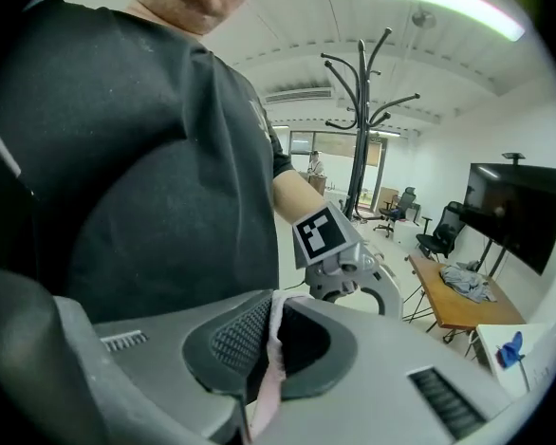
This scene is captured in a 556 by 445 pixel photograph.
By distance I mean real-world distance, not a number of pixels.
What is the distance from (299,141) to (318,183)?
2.307m

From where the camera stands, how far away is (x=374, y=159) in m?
3.592

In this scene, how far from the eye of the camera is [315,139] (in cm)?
420.2

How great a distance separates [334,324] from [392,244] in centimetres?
312.9

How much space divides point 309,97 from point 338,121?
198.1 centimetres

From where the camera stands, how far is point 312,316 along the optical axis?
74mm

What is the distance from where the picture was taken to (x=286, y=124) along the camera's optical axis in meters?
4.049

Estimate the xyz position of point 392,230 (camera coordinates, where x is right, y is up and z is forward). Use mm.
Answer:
(2479, -170, 2636)

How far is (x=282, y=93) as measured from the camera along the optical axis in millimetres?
2151

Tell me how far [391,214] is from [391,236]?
1.527 ft

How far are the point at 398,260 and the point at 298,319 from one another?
2.697 metres

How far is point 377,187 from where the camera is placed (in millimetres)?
3762

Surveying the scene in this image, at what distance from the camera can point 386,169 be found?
3.396m

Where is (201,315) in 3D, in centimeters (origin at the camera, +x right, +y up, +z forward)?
(-4.3, -5.3, 6.7)

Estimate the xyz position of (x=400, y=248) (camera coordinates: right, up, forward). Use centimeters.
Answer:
(229.5, -48.3, 218.7)

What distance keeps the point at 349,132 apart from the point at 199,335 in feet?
16.635

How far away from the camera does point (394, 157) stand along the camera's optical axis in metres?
3.143

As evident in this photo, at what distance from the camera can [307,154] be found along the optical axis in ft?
14.513
